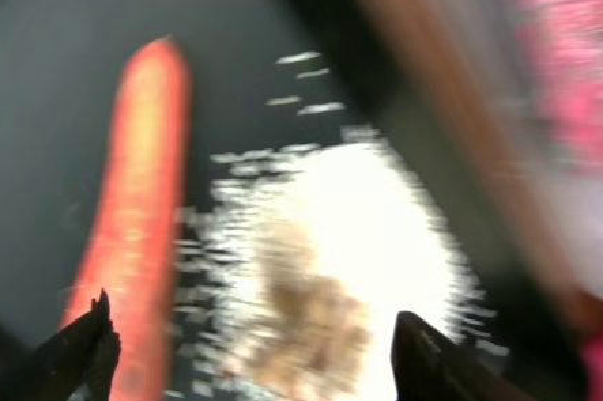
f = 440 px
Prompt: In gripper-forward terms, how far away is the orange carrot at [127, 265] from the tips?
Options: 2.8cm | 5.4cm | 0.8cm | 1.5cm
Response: 5.4cm

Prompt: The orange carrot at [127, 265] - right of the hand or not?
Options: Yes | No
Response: No

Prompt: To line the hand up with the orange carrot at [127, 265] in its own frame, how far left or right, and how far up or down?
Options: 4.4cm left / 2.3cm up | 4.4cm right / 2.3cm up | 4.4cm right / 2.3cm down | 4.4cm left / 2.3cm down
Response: 4.4cm left / 2.3cm down

